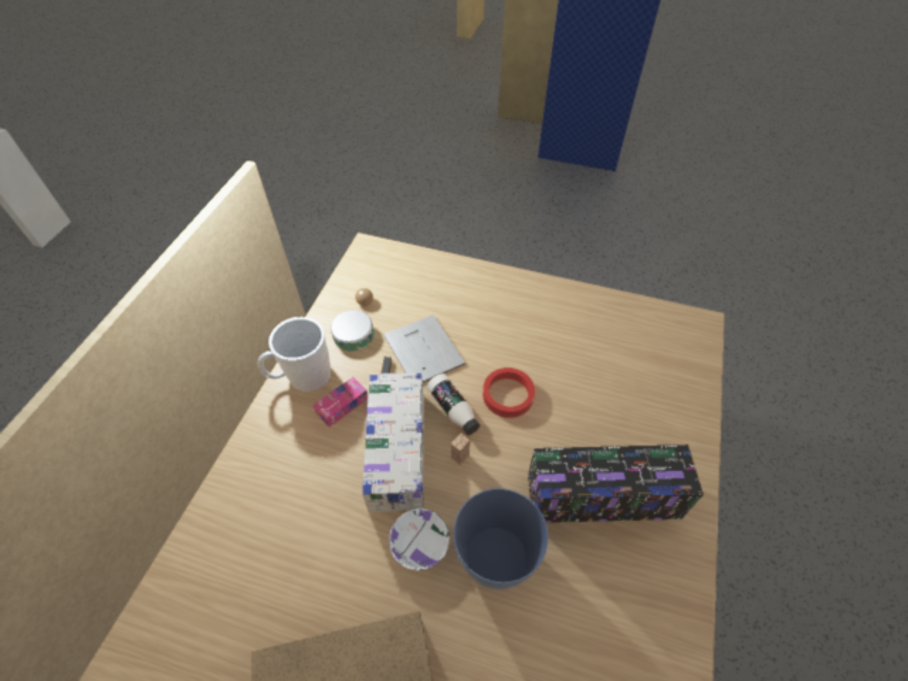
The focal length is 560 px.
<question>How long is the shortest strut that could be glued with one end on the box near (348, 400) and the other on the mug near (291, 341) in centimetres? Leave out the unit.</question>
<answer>3.6</answer>
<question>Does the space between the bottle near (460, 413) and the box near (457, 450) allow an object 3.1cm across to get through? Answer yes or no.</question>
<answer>No.</answer>
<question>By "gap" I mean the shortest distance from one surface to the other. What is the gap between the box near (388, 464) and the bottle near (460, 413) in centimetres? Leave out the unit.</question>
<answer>0.8</answer>
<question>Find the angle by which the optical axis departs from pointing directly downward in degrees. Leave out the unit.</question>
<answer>38</answer>
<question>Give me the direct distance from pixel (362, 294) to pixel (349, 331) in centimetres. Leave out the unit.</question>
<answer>9.8</answer>
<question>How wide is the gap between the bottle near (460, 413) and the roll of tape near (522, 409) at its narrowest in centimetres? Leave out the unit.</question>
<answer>3.3</answer>
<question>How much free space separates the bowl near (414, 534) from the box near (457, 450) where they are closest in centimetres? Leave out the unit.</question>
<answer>10.4</answer>
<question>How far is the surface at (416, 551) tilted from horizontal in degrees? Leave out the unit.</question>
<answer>1</answer>
